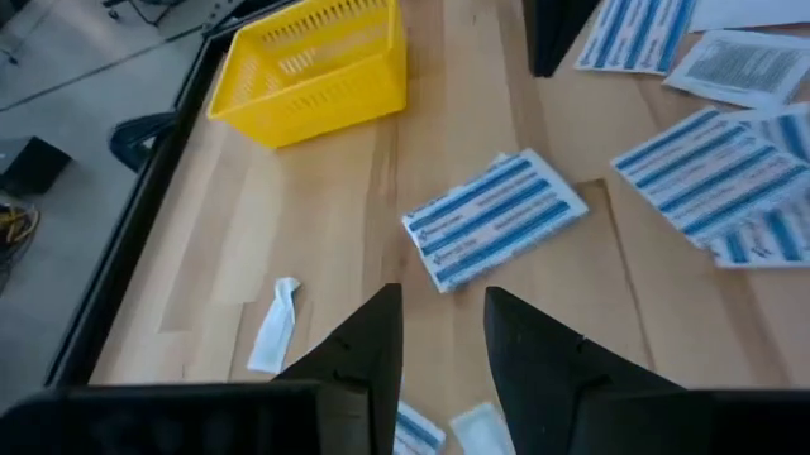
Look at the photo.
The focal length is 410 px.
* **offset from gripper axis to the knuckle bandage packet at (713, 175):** 137 mm to the right; 14 mm up
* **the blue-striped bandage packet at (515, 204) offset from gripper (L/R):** 50 mm to the right
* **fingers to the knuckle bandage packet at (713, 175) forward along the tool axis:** 99 mm
